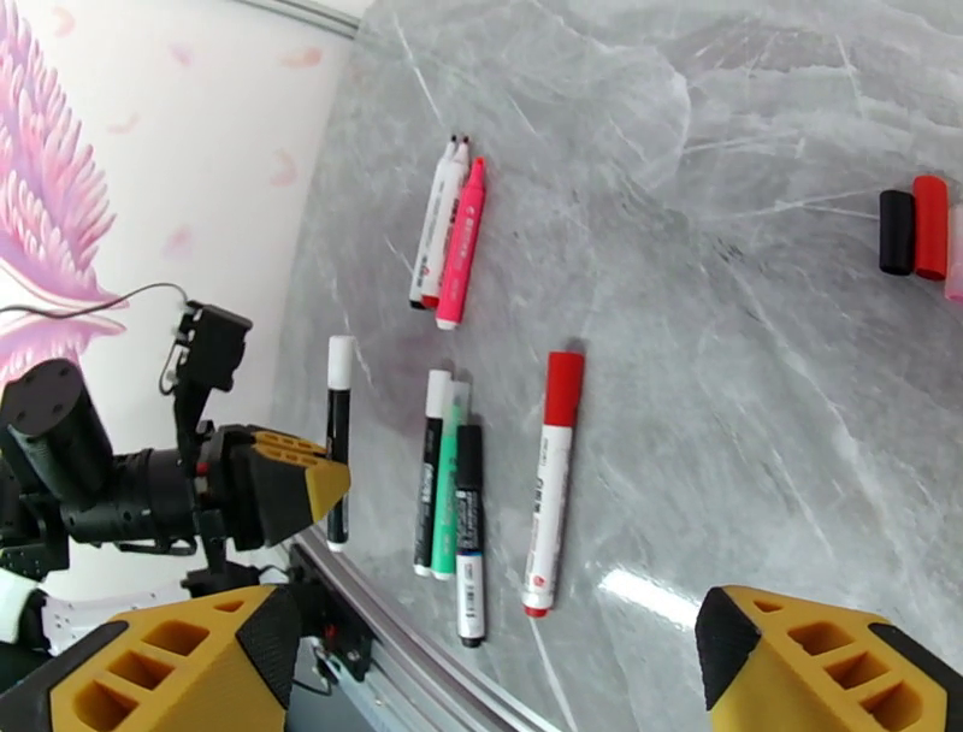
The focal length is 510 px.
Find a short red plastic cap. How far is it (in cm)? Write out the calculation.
Pixel: (566, 367)
Opposite edges: (561, 425), (567, 352)
Span in pixels = √((567 - 561)² + (425 - 352)²) = 73 px
Physical span ≈ 3.7 cm
Distance from the camera = focal length × physical span / span in pixels = 510 × 3.7 / 73 = 25.8 cm
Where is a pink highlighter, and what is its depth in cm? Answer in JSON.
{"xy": [456, 276], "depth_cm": 33.7}
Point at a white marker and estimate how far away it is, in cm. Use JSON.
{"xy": [456, 171], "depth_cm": 34.8}
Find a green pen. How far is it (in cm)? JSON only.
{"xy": [459, 393], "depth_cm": 33.0}
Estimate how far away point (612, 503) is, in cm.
24.2
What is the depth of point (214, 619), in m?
0.069
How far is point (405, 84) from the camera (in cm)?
46.3
